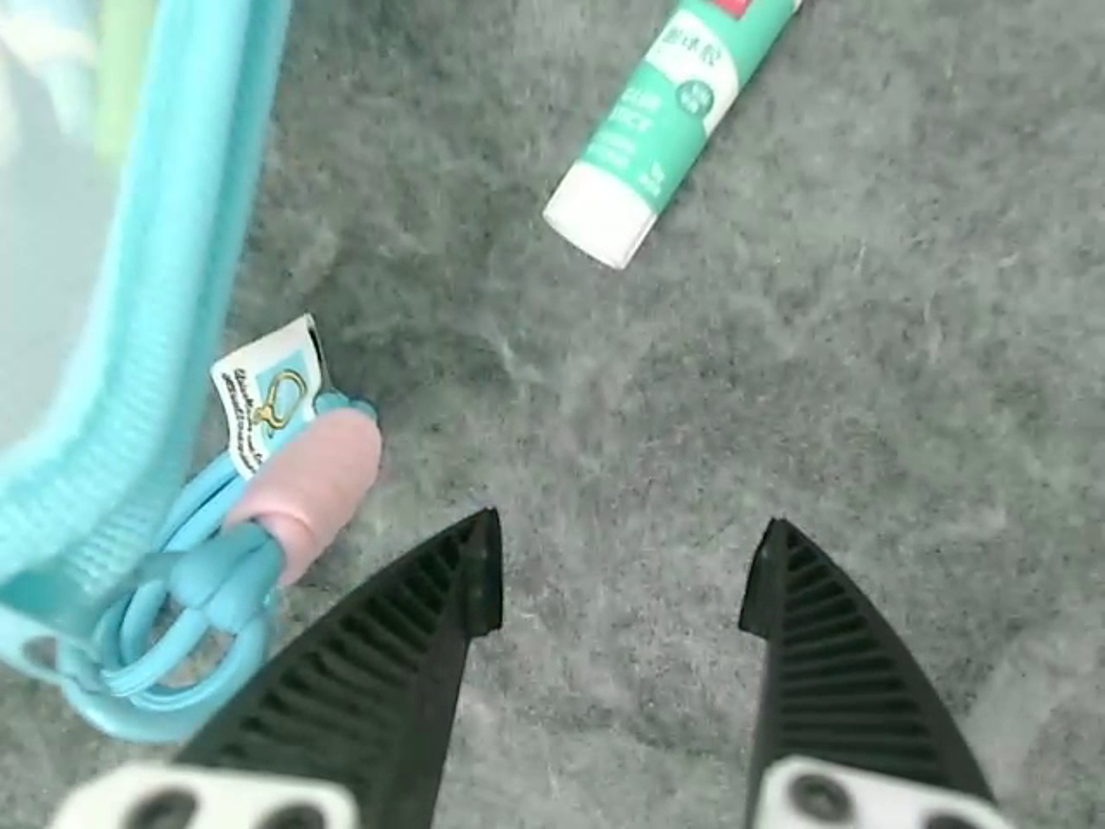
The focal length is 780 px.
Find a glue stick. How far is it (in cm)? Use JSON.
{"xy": [674, 121], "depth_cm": 15.1}
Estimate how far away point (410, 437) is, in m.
0.17
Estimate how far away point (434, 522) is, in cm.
17.6
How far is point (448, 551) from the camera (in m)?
0.12
